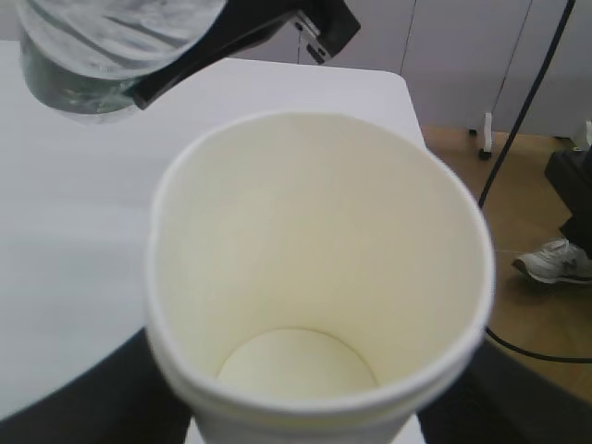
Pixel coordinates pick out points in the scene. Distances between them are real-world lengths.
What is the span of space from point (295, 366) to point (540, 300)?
4.854ft

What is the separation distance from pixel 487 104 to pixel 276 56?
37.43 inches

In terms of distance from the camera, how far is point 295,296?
13.9cm

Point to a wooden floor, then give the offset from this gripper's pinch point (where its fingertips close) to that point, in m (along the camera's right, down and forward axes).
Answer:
[527, 194], offset (0.920, -0.081, 1.707)

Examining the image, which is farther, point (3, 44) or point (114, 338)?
point (3, 44)

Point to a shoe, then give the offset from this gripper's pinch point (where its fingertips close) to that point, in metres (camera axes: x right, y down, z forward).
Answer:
(555, 264), offset (0.814, 0.148, 1.326)

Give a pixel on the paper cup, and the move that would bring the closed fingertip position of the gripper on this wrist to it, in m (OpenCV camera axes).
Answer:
(314, 277), offset (0.003, -0.011, 0.014)

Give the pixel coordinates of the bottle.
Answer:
(111,46)

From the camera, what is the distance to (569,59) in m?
1.899

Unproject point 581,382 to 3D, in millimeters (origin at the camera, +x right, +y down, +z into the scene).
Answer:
(732, 450, 1176)

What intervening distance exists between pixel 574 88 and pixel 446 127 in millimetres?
554

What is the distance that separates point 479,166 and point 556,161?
1662 mm

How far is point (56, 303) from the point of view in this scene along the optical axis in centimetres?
29.1

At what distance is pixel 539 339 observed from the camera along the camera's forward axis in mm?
1284

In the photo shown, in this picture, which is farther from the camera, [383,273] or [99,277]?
[99,277]

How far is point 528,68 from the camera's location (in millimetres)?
1892

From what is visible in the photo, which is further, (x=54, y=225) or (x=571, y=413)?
(x=54, y=225)

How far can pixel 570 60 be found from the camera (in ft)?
6.240

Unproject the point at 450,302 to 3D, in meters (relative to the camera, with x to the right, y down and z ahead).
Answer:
(0.031, 0.019, 0.093)

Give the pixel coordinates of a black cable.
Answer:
[532,93]

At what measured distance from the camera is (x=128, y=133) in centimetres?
46.3

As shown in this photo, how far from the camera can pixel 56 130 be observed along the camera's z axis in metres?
0.459
